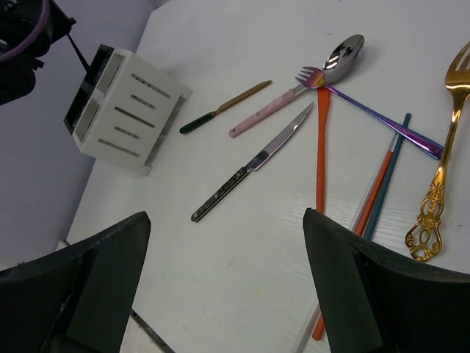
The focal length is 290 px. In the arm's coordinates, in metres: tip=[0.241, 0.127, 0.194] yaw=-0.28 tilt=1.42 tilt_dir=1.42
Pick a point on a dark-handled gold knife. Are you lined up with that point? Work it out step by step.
Dark-handled gold knife: at (194, 124)
Going straight down, the gripper lands at: (355, 266)
Gap right in the picture ≈ -0.216 m
Gap up in the picture ≈ 0.266 m
Picture right, in the arm's axes = (cos(yaw), sin(yaw)) = (cos(-0.28), sin(-0.28)) = (0.961, -0.276)
Picture up, in the arm's axes = (-sin(yaw), cos(yaw)) = (0.276, 0.961)
Move = gap right × picture right + gap up × picture up = -0.216 × (0.961, -0.276) + 0.266 × (0.276, 0.961) = (-0.134, 0.315) m
New position = tip + move = (0.241, 0.127) + (-0.134, 0.315) = (0.107, 0.442) m
Length of the move = √((-0.134)² + 0.315²) = 0.342 m
Lined up (within 0.02 m)? 0.342 ≥ 0.02, so no
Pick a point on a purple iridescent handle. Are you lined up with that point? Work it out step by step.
Purple iridescent handle: at (431, 147)
Going straight down, the gripper lands at: (355, 266)
Gap right in the picture ≈ 0.088 m
Gap up in the picture ≈ 0.086 m
Picture right, in the arm's axes = (cos(yaw), sin(yaw)) = (cos(-0.28), sin(-0.28)) = (0.961, -0.276)
Picture up, in the arm's axes = (-sin(yaw), cos(yaw)) = (0.276, 0.961)
Move = gap right × picture right + gap up × picture up = 0.088 × (0.961, -0.276) + 0.086 × (0.276, 0.961) = (0.108, 0.058) m
New position = tip + move = (0.241, 0.127) + (0.108, 0.058) = (0.349, 0.185) m
Length of the move = √(0.108² + 0.058²) = 0.123 m
Lined up (within 0.02 m)? 0.123 ≥ 0.02, so no
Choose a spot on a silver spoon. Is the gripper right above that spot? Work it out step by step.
Silver spoon: at (336, 66)
Going straight down, the gripper lands at: (355, 266)
Gap right in the picture ≈ 0.035 m (measured parallel to the ground, though from here the point appears left of the landing spot)
Gap up in the picture ≈ 0.205 m
Picture right, in the arm's axes = (cos(yaw), sin(yaw)) = (cos(-0.28), sin(-0.28)) = (0.961, -0.276)
Picture up, in the arm's axes = (-sin(yaw), cos(yaw)) = (0.276, 0.961)
Move = gap right × picture right + gap up × picture up = 0.035 × (0.961, -0.276) + 0.205 × (0.276, 0.961) = (0.090, 0.187) m
New position = tip + move = (0.241, 0.127) + (0.090, 0.187) = (0.331, 0.314) m
Length of the move = √(0.090² + 0.187²) = 0.208 m
Lined up (within 0.02 m)? 0.208 ≥ 0.02, so no
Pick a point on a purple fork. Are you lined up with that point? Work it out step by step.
Purple fork: at (312, 76)
Going straight down, the gripper lands at: (355, 266)
Gap right in the picture ≈ 0.004 m
Gap up in the picture ≈ 0.215 m
Picture right, in the arm's axes = (cos(yaw), sin(yaw)) = (cos(-0.28), sin(-0.28)) = (0.961, -0.276)
Picture up, in the arm's axes = (-sin(yaw), cos(yaw)) = (0.276, 0.961)
Move = gap right × picture right + gap up × picture up = 0.004 × (0.961, -0.276) + 0.215 × (0.276, 0.961) = (0.063, 0.206) m
New position = tip + move = (0.241, 0.127) + (0.063, 0.206) = (0.304, 0.333) m
Length of the move = √(0.063² + 0.206²) = 0.215 m
Lined up (within 0.02 m)? 0.215 ≥ 0.02, so no
